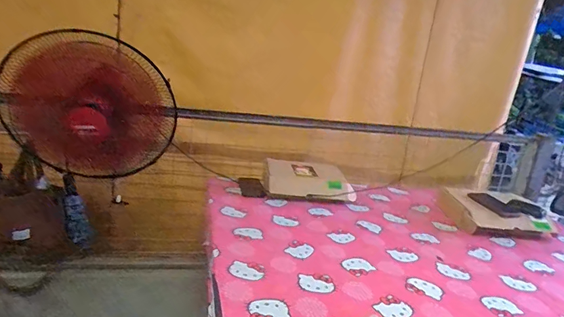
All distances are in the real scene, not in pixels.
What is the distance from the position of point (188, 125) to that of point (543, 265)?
117.4 centimetres

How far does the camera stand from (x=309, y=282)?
889 mm

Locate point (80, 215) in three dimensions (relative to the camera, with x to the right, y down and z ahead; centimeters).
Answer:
(-71.5, 20.3, 146.1)

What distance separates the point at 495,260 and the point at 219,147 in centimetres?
98.5

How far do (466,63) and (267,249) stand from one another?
1556mm

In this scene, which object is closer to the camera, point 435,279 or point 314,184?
point 435,279

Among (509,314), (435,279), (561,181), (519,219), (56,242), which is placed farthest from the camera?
(561,181)

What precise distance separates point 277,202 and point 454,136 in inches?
34.48

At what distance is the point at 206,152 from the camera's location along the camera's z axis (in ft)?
5.132

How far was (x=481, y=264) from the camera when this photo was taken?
108.0 cm

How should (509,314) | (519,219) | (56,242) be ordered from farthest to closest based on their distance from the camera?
(56,242) > (519,219) > (509,314)

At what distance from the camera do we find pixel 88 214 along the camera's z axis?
1.480 metres

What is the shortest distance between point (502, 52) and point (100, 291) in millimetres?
2099

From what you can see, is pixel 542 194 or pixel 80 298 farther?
pixel 542 194

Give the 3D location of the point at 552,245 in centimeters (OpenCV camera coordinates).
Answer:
(81.6, 26.4, 124.2)

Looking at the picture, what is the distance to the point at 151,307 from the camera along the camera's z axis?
1.614 meters

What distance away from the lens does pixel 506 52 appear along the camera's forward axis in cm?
202.7

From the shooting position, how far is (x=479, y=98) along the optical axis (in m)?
2.117

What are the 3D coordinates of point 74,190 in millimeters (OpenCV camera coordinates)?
(-706, 108, 1402)

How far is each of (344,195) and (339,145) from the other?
46.8 cm

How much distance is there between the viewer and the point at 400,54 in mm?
1958

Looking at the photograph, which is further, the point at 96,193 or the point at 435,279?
the point at 96,193

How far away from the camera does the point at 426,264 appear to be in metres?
1.044
